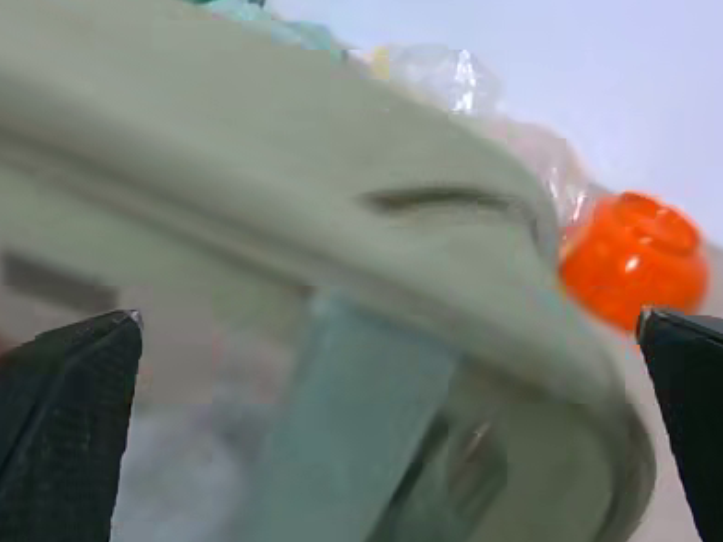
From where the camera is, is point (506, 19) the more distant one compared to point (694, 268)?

yes

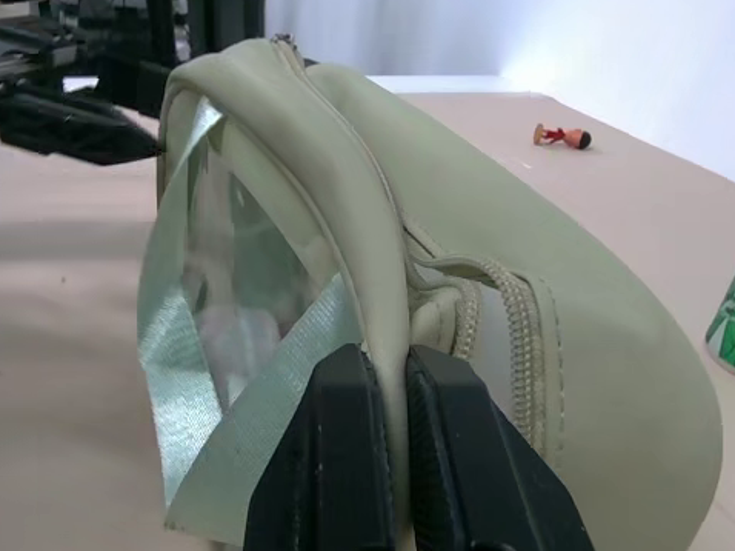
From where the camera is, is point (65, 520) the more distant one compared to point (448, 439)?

yes

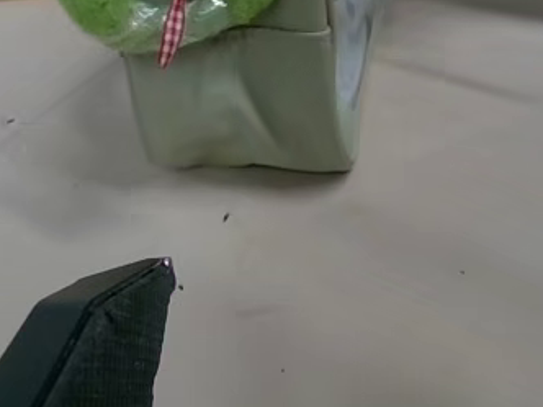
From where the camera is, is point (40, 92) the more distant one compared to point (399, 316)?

yes

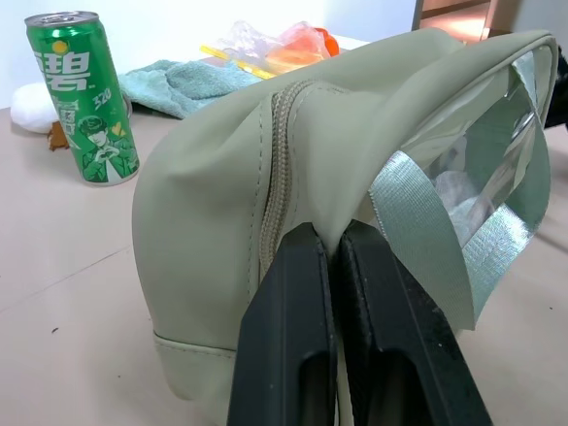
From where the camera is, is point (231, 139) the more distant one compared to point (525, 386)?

no

